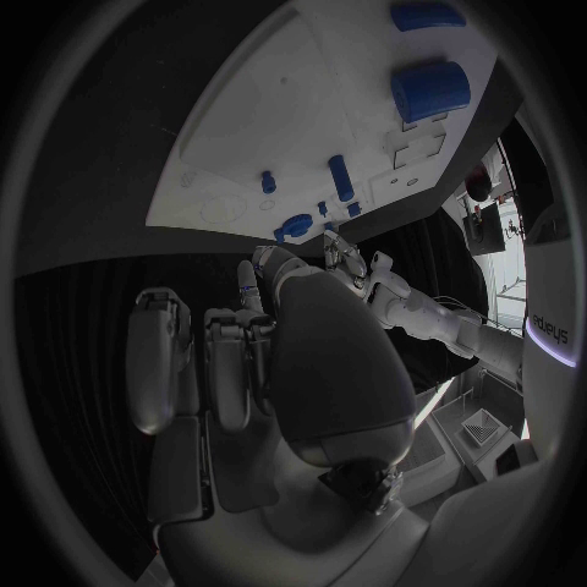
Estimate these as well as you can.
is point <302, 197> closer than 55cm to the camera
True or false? True
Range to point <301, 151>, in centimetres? It's about 13cm away.
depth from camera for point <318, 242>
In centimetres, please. About 57cm.
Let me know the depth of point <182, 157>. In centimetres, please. Estimated at 9cm.
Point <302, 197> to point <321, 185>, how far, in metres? About 0.05m.
